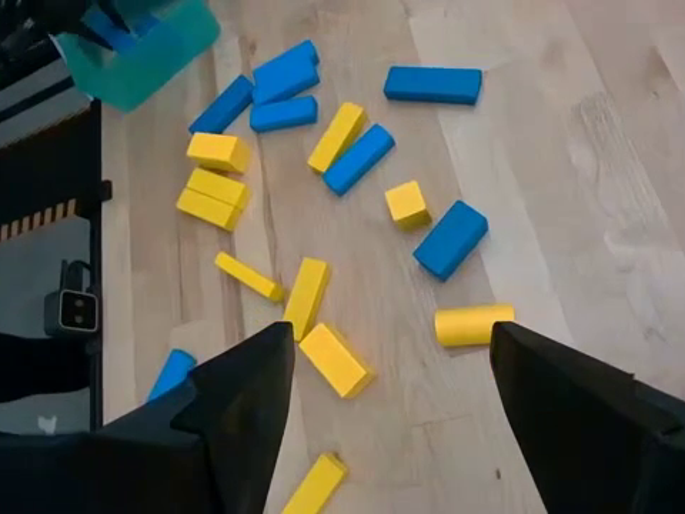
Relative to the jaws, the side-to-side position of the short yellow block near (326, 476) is 1.3 inches to the left.
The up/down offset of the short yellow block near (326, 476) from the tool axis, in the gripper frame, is 9.4 inches down.
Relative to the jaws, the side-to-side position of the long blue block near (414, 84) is 1.8 inches to the right.
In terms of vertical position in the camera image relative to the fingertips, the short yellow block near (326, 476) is further down.
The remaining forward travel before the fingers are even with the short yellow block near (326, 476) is 7.5 inches.
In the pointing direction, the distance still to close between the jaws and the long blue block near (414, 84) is 14.9 inches.
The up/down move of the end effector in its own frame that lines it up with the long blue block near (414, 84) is 2.2 inches up.
